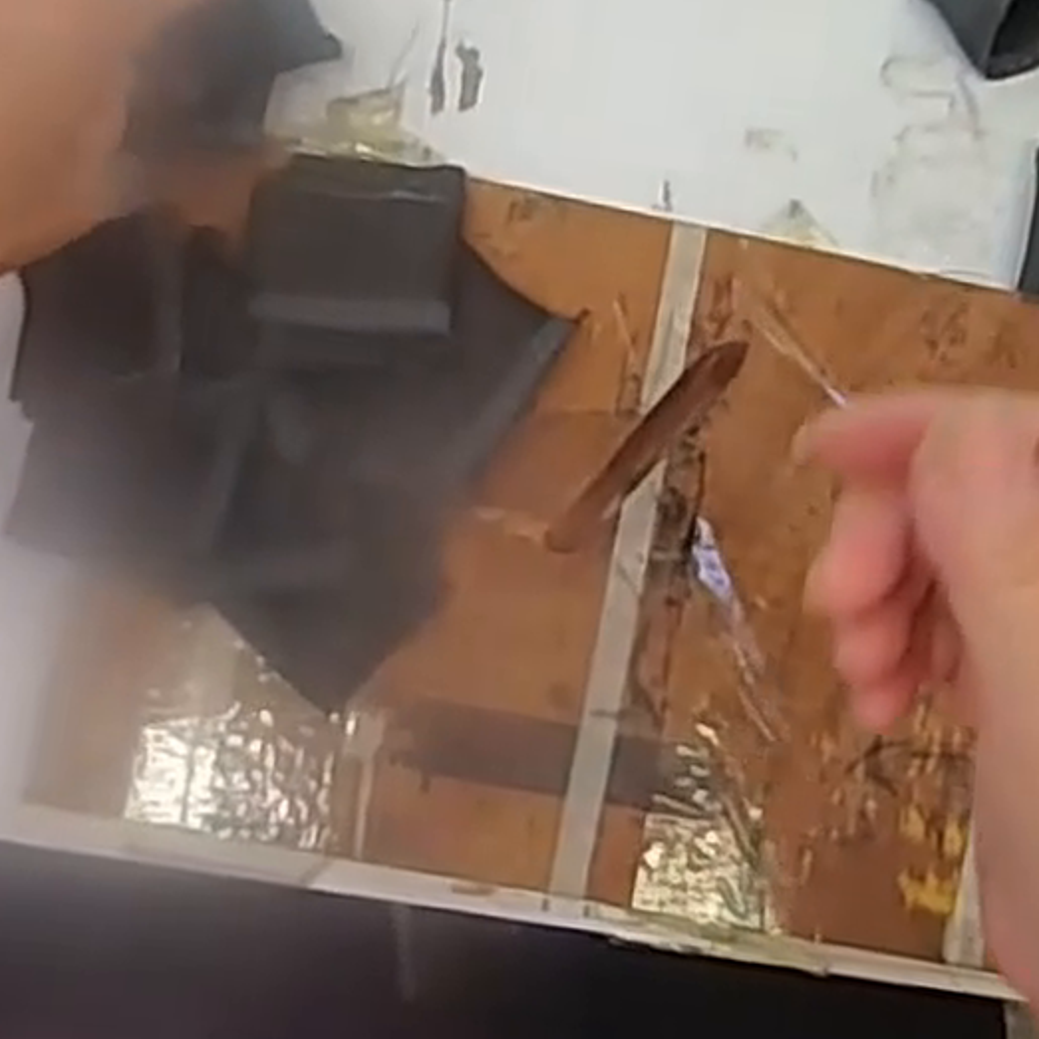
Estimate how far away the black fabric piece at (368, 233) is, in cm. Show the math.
Opposite edges: (244, 248), (458, 247)
Real size ~ 5.4 cm
Apparent size = sqrt((458 - 244)**2 + (248 - 247)**2) = 214 px
Focal length ~ 1510 px
Distance = focal length * real size / apparent size = 1510 * 5.4 / 214 = 38.1 cm
